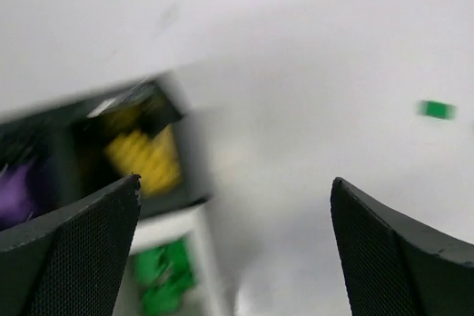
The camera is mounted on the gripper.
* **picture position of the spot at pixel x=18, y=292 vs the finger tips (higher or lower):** lower
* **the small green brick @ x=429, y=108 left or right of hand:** right
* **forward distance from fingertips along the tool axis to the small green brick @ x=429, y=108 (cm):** 21.3
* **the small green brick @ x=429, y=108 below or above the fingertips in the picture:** above
